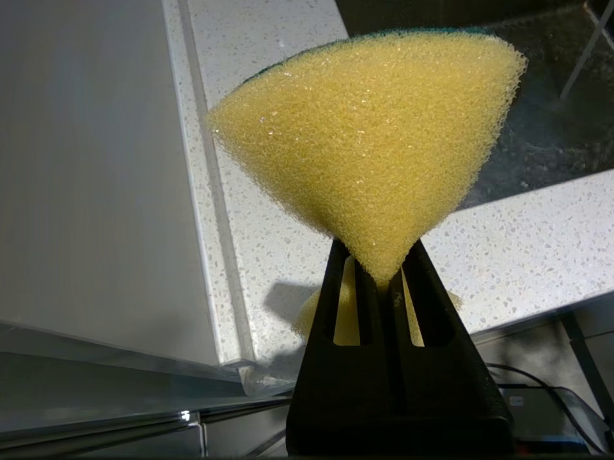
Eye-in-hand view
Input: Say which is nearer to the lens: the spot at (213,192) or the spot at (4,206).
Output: spot at (4,206)
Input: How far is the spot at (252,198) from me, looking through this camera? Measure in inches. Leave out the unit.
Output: 14.1
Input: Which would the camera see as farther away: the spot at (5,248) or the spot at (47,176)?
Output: spot at (47,176)
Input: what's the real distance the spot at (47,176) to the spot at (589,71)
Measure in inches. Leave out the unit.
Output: 31.2
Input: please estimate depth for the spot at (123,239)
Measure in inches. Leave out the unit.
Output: 7.6
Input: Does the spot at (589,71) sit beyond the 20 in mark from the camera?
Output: yes
